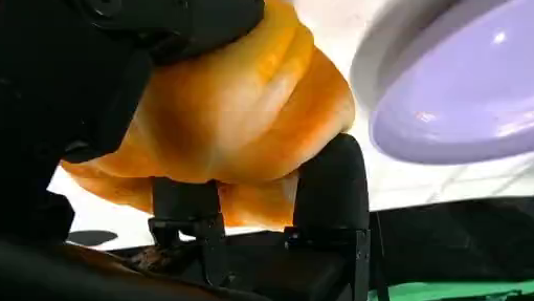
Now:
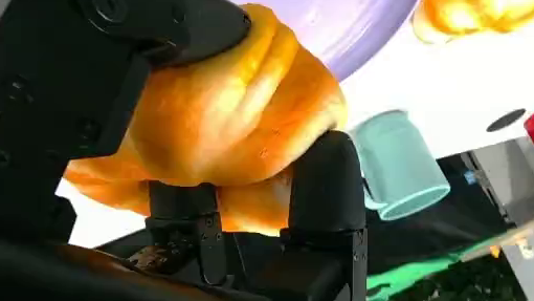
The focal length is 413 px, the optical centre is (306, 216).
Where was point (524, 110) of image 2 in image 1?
out of view
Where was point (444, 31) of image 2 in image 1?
out of view
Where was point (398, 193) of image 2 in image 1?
out of view
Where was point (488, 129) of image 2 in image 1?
out of view
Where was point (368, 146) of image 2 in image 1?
out of view
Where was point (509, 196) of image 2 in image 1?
out of view
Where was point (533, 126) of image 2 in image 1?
out of view
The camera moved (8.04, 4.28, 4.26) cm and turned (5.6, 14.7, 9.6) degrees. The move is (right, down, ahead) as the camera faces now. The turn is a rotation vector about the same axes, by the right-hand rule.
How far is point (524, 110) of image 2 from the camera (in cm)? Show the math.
In image 1: out of view, so can't triangulate
Estimated depth ≈ 56.2 cm
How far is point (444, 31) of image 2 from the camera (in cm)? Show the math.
In image 1: out of view, so can't triangulate
Estimated depth ≈ 27.5 cm
